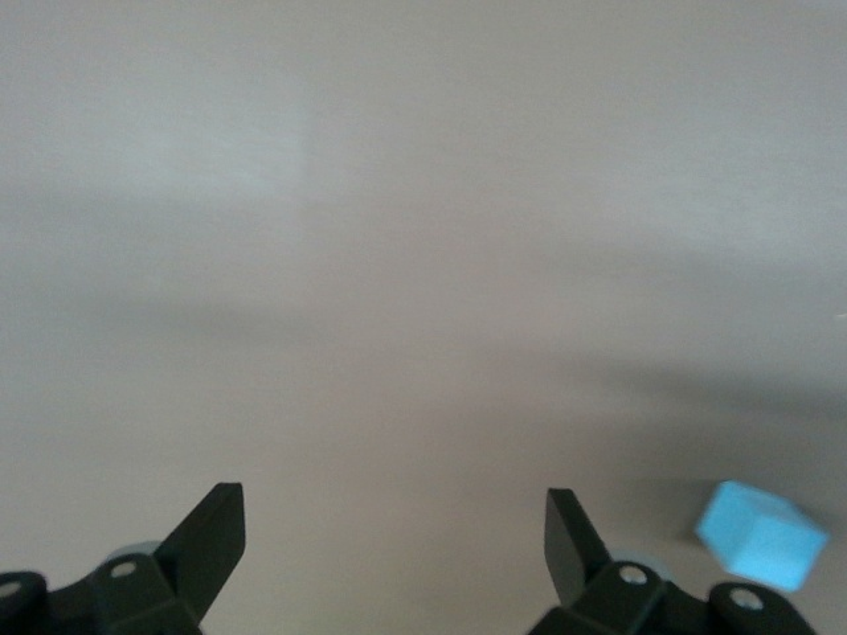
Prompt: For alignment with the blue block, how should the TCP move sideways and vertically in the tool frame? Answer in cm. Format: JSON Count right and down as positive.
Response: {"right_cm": 29.6, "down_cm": 14.4}

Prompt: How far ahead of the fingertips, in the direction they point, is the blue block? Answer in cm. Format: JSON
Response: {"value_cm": 26.2}

